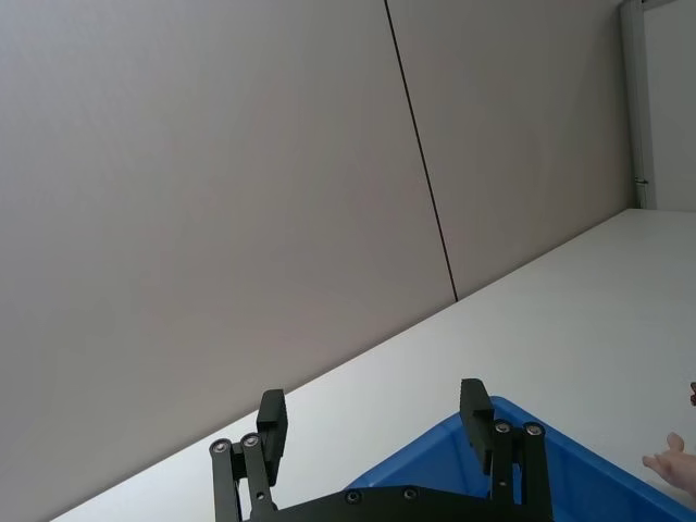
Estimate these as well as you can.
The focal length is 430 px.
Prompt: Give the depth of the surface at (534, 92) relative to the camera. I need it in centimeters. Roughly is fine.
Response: About 66 cm.

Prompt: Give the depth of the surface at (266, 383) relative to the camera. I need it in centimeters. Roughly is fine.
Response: About 54 cm.

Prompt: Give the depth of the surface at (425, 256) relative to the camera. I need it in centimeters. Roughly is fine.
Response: About 63 cm.

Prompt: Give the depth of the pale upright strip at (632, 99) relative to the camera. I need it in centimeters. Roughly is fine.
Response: About 72 cm.

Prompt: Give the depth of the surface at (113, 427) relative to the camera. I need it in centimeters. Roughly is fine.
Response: About 46 cm.

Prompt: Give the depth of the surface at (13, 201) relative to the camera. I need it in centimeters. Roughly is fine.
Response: About 40 cm.

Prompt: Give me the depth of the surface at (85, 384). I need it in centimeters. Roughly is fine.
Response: Maybe 44 cm.

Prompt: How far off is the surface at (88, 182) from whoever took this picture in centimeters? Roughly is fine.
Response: I'd estimate 42 cm.

